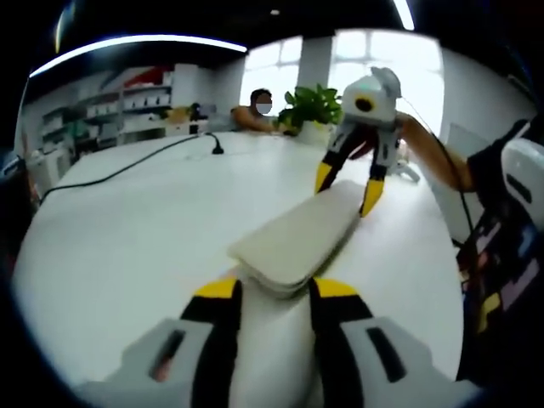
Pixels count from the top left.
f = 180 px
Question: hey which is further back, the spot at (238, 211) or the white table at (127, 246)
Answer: spot at (238, 211)

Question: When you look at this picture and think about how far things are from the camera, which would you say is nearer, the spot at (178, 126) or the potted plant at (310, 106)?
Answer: potted plant at (310, 106)

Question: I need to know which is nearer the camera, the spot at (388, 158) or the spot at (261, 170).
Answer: spot at (388, 158)

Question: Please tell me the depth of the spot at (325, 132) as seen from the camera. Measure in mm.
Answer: 878

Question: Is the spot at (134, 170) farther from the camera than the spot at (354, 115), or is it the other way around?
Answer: spot at (134, 170)

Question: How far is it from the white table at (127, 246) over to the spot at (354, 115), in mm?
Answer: 311

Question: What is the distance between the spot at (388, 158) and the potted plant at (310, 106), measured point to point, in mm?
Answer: 859

